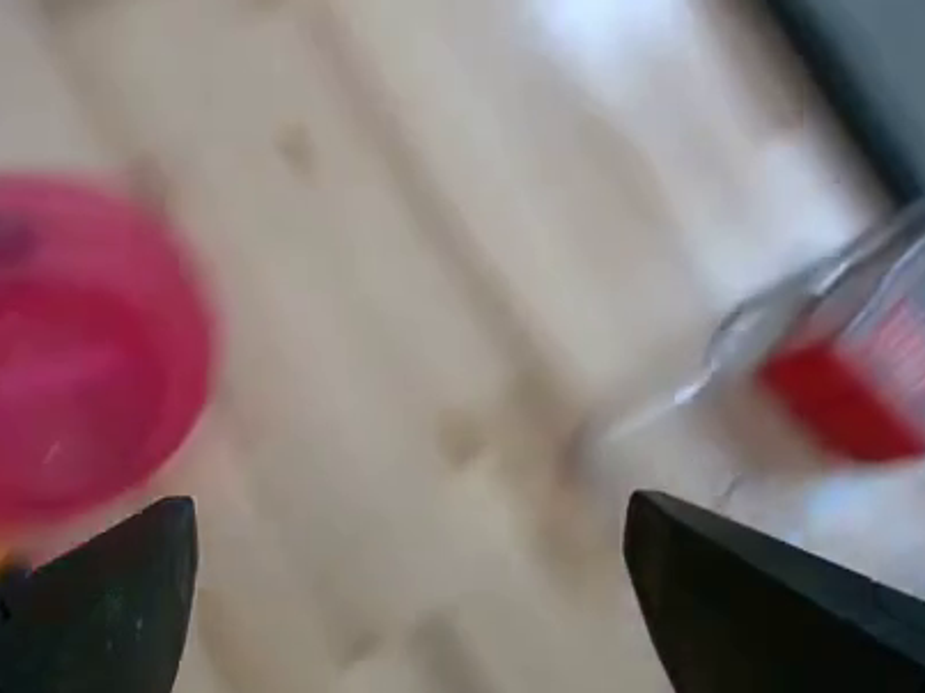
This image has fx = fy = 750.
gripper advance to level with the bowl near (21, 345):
174 millimetres.
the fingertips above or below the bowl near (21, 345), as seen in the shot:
Below.
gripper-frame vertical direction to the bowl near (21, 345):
Down.
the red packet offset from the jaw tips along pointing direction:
190 millimetres.
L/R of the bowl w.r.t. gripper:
Left.
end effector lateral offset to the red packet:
200 millimetres right.
